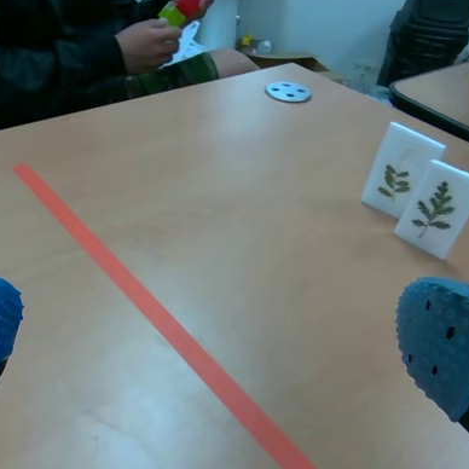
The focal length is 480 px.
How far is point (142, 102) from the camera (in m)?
0.674
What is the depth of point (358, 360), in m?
0.377
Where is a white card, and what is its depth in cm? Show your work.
Pixel: (405, 152)
Endpoints: (384, 210), (419, 133)
Apparent size = sqrt((419 - 384)**2 + (210 - 133)**2) = 85 px
Physical size ~ 8.9 cm
Depth = focal length * physical size / apparent size = 480 * 8.9 / 85 = 50.3 cm
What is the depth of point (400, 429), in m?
0.336
